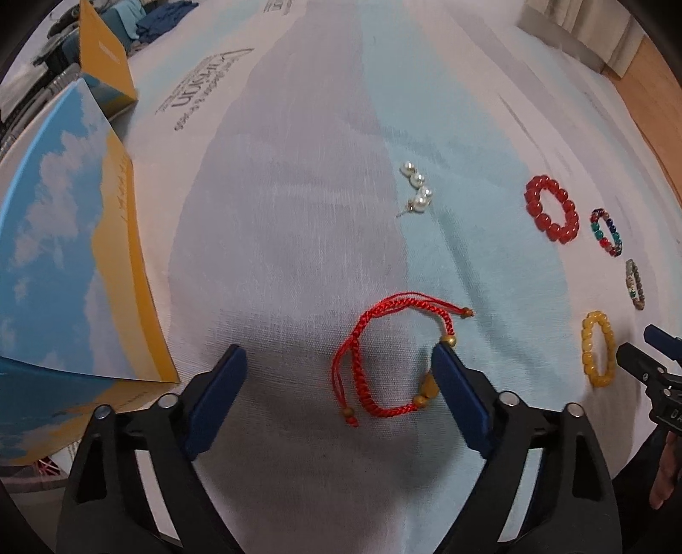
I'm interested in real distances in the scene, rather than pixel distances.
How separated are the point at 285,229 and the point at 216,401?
0.346 feet

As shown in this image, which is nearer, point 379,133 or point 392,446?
point 392,446

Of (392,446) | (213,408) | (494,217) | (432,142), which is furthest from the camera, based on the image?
(432,142)

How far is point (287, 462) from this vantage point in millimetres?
111

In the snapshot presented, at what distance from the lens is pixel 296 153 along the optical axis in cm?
17.9

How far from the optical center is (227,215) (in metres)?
0.158

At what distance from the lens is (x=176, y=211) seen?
159mm

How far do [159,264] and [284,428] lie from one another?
0.426 feet

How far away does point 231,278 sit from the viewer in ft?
0.469

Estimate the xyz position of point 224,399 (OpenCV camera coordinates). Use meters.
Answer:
(-0.044, 0.047, 0.087)

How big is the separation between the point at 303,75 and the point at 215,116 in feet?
0.383

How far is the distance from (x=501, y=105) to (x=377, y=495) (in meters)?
0.424

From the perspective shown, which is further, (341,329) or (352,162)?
(352,162)

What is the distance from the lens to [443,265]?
15.1cm

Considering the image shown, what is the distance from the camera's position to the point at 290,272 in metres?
0.145

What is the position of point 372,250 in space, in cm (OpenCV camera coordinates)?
(2.0, -1.7, 15.1)

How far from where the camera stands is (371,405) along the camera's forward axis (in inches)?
4.66

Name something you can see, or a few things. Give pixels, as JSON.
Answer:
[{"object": "wooden floor", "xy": [652, 107]}, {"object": "red braided cord bracelet", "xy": [371, 362]}]
